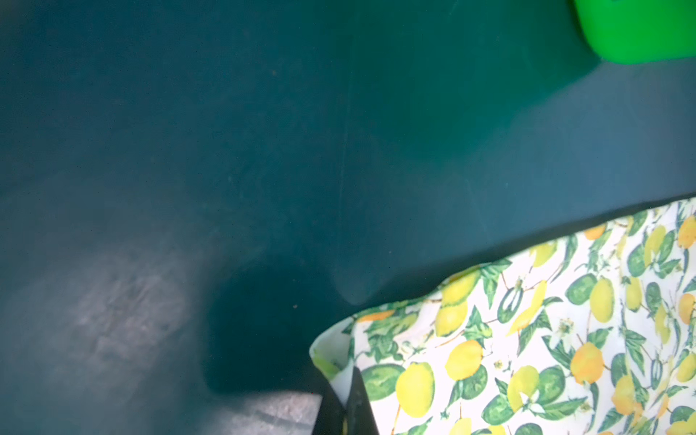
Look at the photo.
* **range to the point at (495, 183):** 122 mm
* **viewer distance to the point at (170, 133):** 74 mm
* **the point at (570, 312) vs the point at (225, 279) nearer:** The point at (225, 279)
